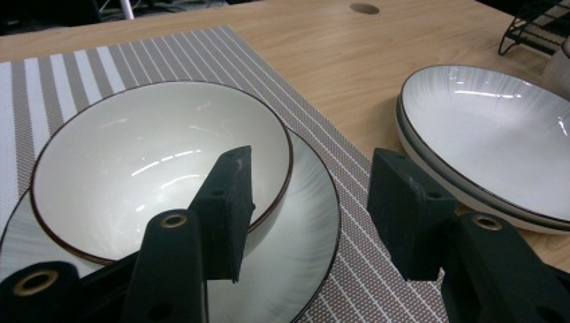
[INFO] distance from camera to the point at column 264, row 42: 37.5 cm
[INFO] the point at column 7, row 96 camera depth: 26.5 cm
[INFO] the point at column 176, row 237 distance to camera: 6.2 cm
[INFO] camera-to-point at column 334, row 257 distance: 15.1 cm
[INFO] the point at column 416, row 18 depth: 47.4 cm
